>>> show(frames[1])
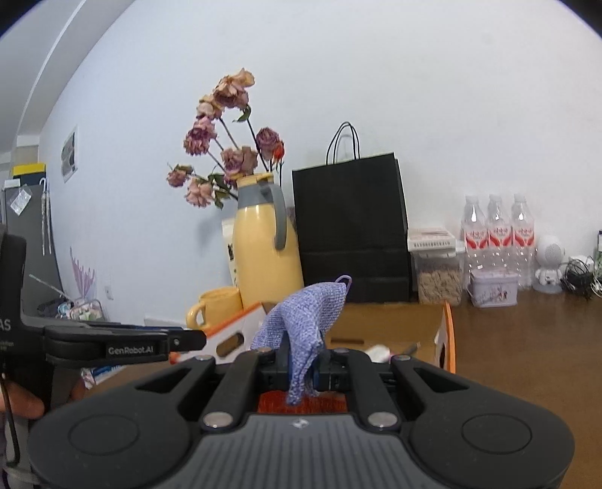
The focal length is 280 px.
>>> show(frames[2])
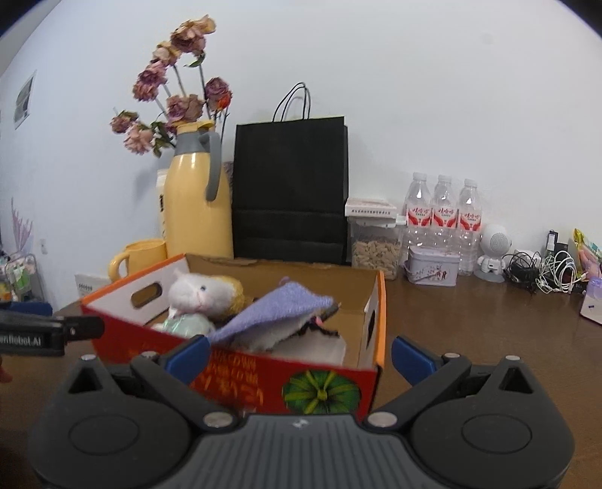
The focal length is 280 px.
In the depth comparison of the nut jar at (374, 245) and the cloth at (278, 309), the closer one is the cloth.
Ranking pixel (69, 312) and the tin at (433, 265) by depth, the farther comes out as the tin at (433, 265).
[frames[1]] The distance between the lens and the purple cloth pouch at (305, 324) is 12.5 cm.
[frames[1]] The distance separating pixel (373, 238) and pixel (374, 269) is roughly 6.9 cm.
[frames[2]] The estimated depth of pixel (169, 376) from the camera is 7.2 cm.
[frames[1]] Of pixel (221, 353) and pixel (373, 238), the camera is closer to pixel (221, 353).
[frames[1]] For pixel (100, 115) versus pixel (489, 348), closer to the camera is pixel (489, 348).
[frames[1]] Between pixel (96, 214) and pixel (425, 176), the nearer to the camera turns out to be pixel (425, 176).
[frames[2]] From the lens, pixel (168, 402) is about 6.1 cm away.
